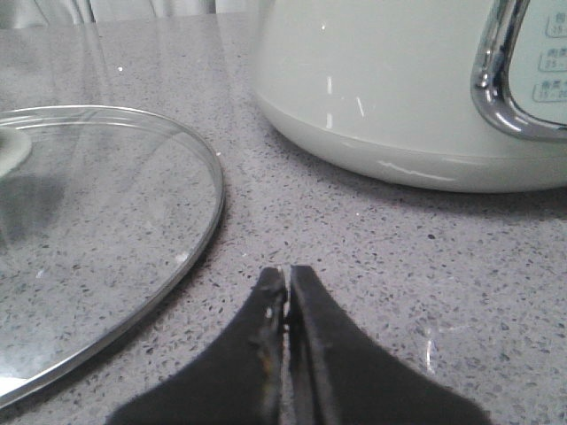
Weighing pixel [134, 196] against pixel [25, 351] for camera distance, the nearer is pixel [25, 351].
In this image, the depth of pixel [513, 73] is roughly 16 centimetres.
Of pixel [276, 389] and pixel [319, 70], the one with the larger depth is pixel [319, 70].
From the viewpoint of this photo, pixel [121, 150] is 29 centimetres away.
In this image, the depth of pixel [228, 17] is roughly 60 centimetres.
